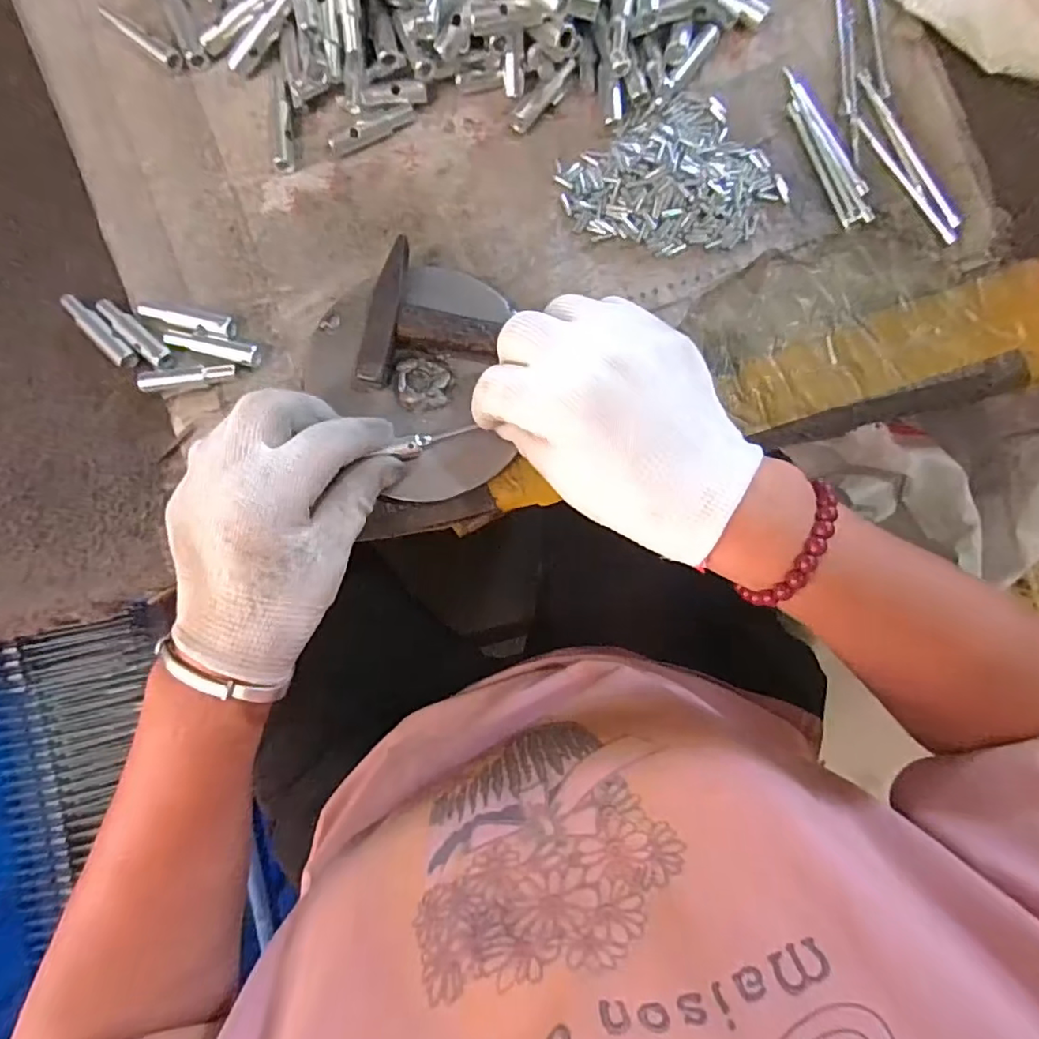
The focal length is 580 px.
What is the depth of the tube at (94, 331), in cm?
31.8
